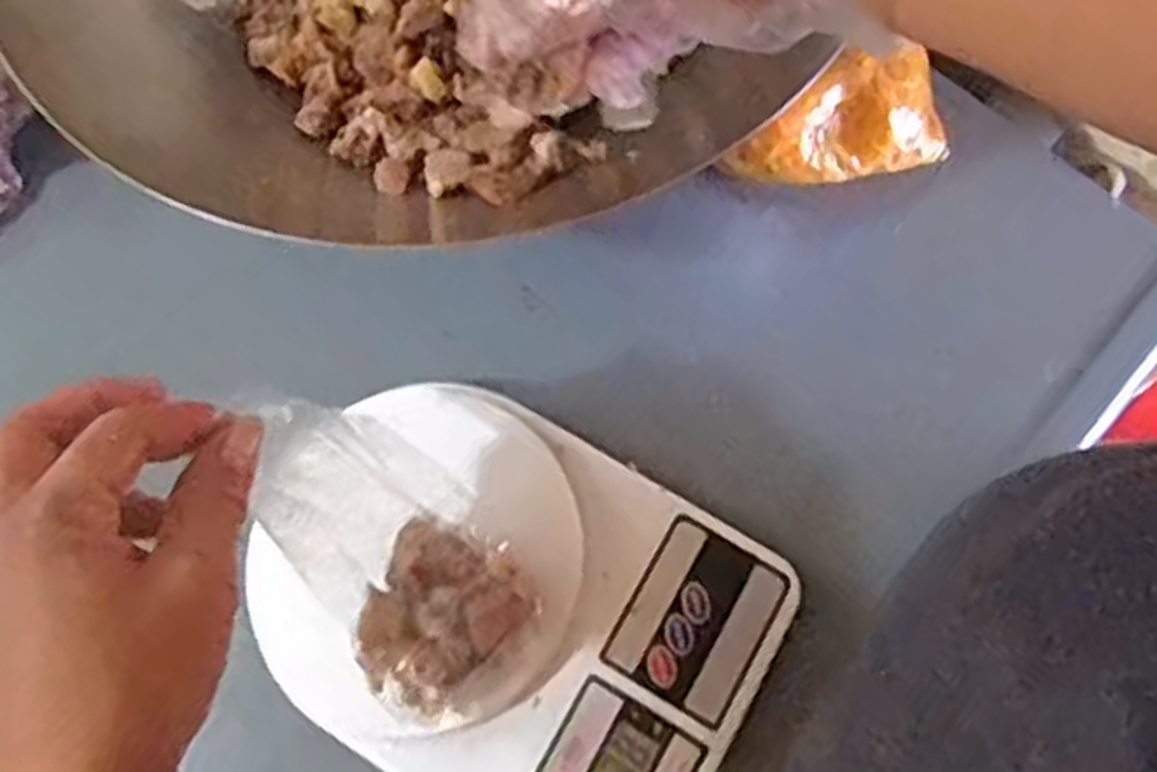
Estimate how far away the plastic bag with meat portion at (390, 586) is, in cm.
41.3
